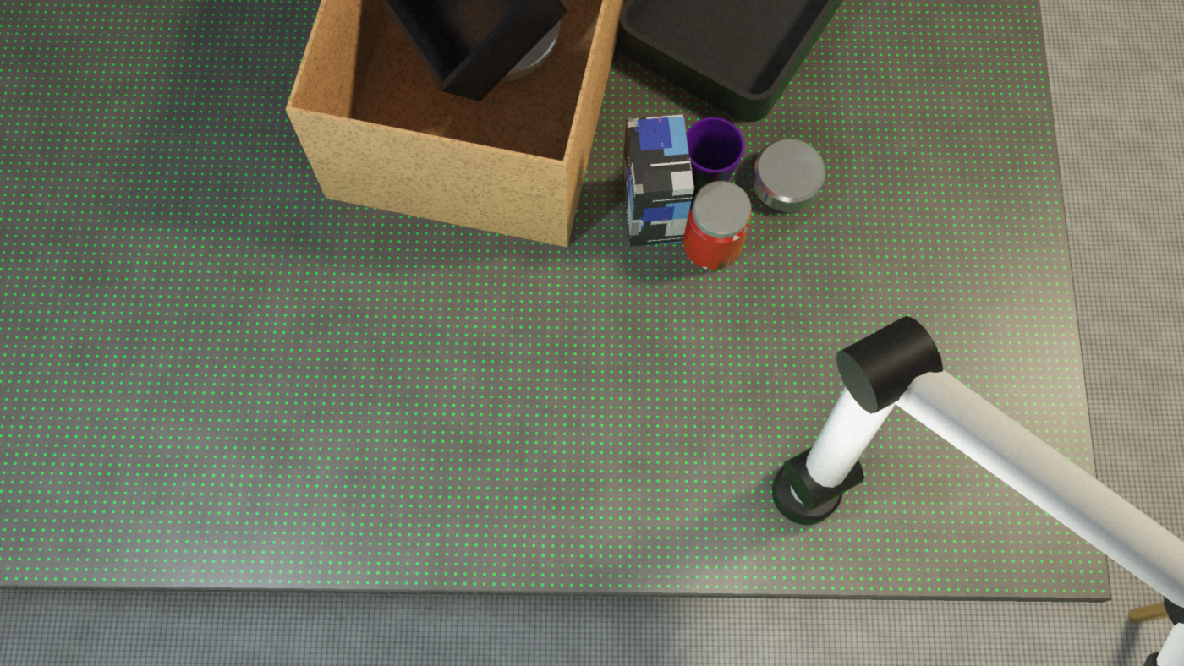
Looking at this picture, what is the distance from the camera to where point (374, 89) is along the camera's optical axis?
1541 mm

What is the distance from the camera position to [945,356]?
1.444 meters

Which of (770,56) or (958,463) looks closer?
(958,463)

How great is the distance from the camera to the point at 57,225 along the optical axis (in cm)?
148.1

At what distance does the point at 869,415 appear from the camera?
1033 mm

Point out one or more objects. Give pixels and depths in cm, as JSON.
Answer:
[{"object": "can", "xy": [788, 174], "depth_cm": 147.6}, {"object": "cup", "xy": [714, 150], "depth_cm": 148.1}]

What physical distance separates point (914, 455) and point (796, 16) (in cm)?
58.3

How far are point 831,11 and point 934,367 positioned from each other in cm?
73.1

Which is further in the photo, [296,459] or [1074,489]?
[296,459]

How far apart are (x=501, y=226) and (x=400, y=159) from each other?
17.0cm

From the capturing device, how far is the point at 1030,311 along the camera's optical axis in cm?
146.3

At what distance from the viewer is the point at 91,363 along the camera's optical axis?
4.681 feet

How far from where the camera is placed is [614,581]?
53.40 inches

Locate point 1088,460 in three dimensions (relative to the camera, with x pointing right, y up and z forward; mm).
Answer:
(565, -145, 1407)

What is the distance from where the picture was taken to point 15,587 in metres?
1.354

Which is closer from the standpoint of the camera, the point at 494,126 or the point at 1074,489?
the point at 1074,489

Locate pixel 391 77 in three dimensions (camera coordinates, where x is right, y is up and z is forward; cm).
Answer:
(-25.2, 32.1, 154.7)

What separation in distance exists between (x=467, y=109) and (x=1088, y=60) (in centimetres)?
167.7
